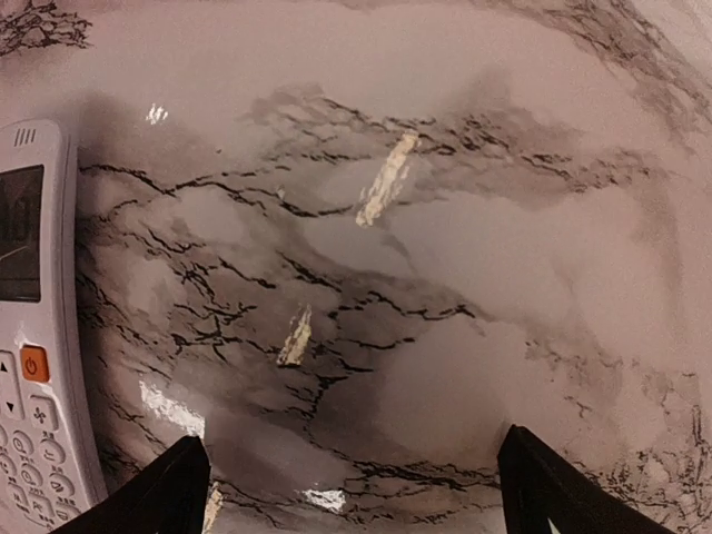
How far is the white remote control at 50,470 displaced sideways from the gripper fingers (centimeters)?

Left: 8.8 cm

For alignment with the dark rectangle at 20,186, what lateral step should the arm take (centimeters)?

Left: 9.1 cm

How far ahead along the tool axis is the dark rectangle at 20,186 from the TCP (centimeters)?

Roughly 1.7 cm

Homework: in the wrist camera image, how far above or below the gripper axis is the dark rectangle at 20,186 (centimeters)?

Up: 7.3 cm

